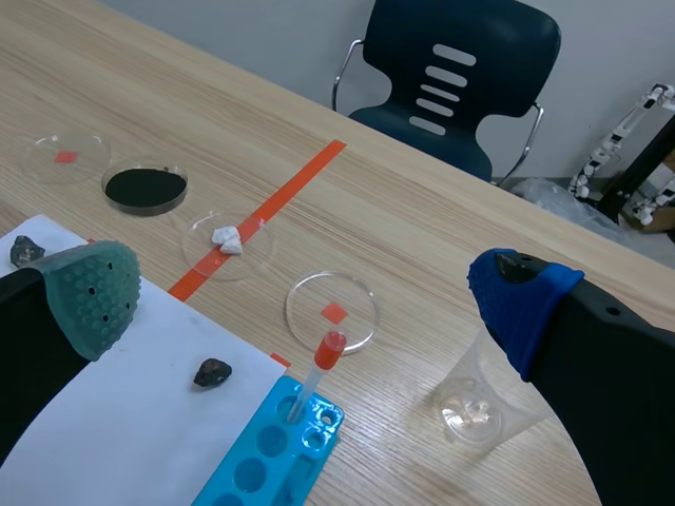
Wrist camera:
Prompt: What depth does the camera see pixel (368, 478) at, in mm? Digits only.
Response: 312

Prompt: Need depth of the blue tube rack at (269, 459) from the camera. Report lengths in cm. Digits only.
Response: 24.1

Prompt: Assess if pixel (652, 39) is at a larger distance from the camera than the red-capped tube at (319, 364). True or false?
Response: true

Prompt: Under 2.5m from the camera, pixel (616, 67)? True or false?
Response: true

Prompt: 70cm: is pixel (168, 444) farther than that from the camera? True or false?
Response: false

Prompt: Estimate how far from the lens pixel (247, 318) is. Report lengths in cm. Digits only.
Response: 37.9

